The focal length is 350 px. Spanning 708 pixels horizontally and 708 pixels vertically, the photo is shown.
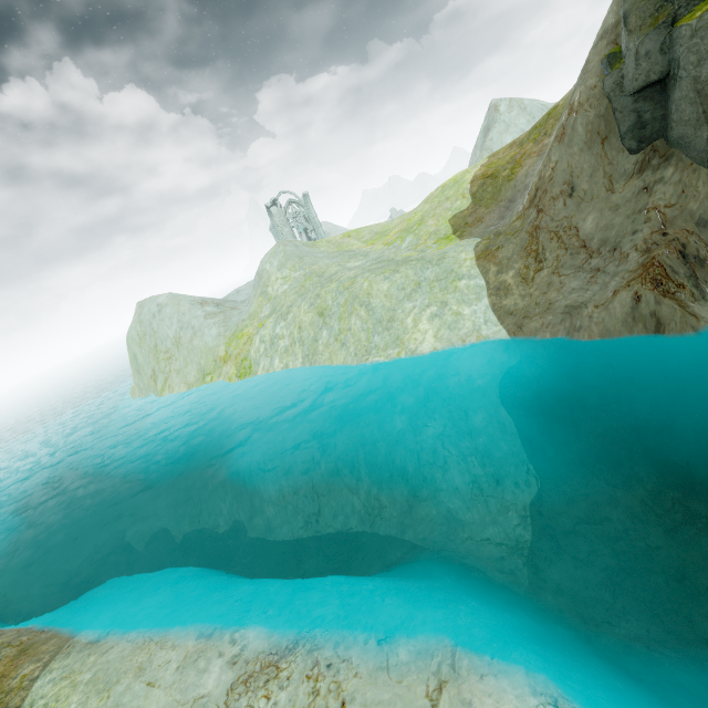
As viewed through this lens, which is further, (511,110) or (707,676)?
(511,110)

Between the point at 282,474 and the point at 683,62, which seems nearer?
the point at 683,62

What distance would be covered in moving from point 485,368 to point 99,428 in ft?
153

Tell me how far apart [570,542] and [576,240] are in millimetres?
11686

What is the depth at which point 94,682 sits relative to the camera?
8.12 meters

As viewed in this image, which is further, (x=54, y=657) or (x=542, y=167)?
(x=542, y=167)

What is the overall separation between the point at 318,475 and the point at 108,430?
31.9 m

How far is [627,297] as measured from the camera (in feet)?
38.6

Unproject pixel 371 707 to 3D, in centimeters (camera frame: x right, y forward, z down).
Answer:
(28, 572, 571)

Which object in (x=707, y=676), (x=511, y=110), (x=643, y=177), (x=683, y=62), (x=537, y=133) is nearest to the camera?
(x=707, y=676)

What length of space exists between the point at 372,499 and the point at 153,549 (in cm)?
1762

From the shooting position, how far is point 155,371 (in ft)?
116

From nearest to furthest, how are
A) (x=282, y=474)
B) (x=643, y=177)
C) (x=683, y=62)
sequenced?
(x=683, y=62) < (x=643, y=177) < (x=282, y=474)

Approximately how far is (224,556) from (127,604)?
1251cm

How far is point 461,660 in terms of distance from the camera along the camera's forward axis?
5.91m

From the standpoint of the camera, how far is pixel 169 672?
766 cm

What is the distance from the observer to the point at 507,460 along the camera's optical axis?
1378 cm

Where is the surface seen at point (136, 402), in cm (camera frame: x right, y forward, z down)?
(-2328, 3791, 515)

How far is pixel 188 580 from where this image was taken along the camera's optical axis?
11961 mm

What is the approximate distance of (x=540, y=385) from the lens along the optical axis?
14094 millimetres

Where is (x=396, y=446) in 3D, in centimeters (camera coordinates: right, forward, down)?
(195, 1617, 422)

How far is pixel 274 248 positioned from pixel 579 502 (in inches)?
1187

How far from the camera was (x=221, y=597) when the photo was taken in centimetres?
999
